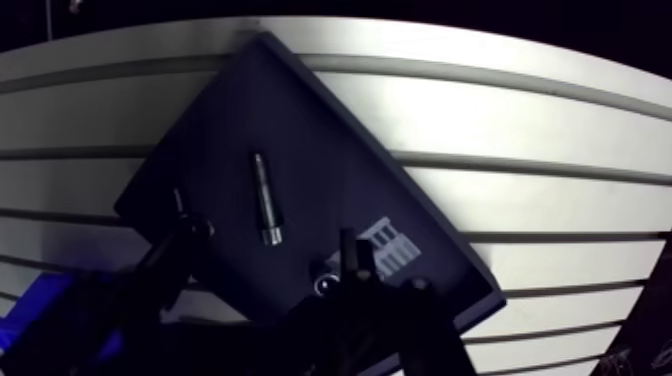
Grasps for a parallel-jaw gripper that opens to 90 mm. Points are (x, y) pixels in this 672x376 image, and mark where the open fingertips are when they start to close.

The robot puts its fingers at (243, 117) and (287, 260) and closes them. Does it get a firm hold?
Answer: Yes

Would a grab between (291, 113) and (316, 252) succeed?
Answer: No

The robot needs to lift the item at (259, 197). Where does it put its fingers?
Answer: [[244, 134], [284, 249]]

